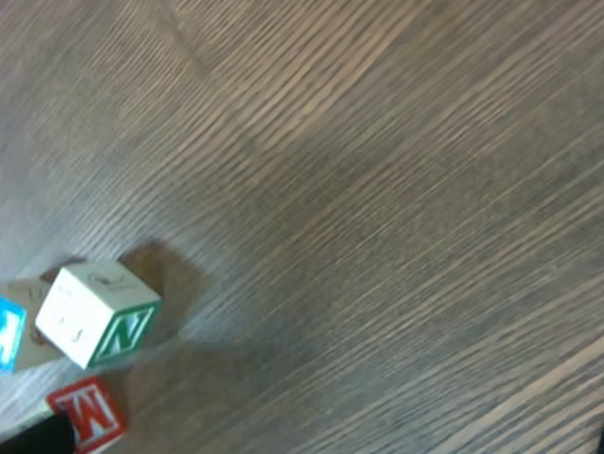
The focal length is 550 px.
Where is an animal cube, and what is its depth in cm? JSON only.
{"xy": [100, 307], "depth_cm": 20.6}
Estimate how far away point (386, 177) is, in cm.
19.6
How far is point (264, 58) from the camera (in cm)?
21.0
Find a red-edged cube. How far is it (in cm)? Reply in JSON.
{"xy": [82, 400], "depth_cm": 23.8}
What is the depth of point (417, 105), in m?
0.19
